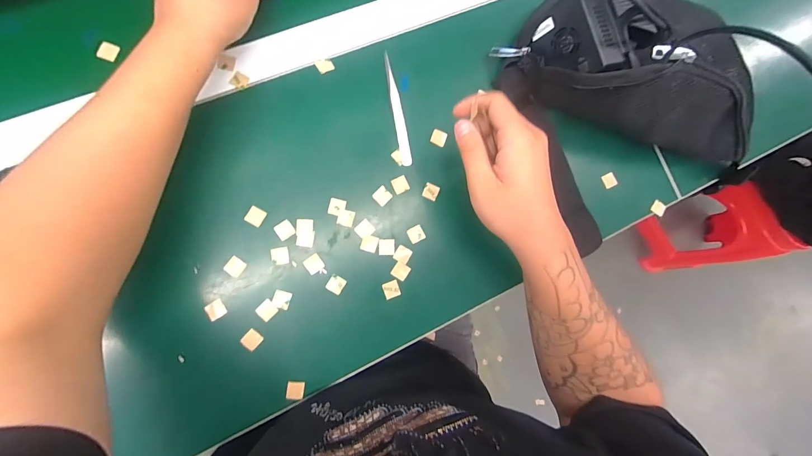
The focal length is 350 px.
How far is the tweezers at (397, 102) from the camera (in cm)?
36.6
